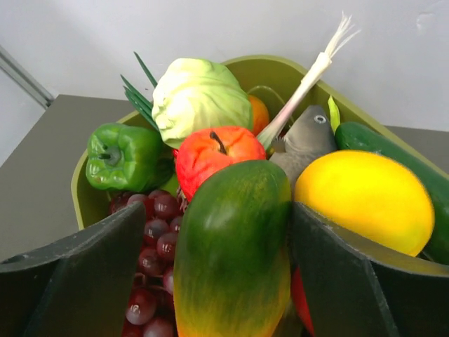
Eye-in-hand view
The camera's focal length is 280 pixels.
If the green pepper at (123,158) were exchanged with the yellow lemon, would the green pepper at (123,158) have to travel leftward in the camera's view? -> No.
With a dark bar growing down from the image's top, would the pale cabbage stay uncovered longer than the yellow lemon? -> No.
Would turning the camera left reduce the error in centring the yellow lemon? -> No.
If the green pepper at (123,158) had been mistakenly moved to exactly where the orange-and-green fruit at (235,260) is, which way would it need to go back in the image, left or right? -> Left.
If each object's y is its pixel distance from the top edge of the image, which is nearer zero, the pale cabbage or the round red fruit at (211,155)? -> The pale cabbage.
Flicking between left and right images of a stereo camera here, which would appear to jump more: the orange-and-green fruit at (235,260) or the green pepper at (123,158)? -> The orange-and-green fruit.
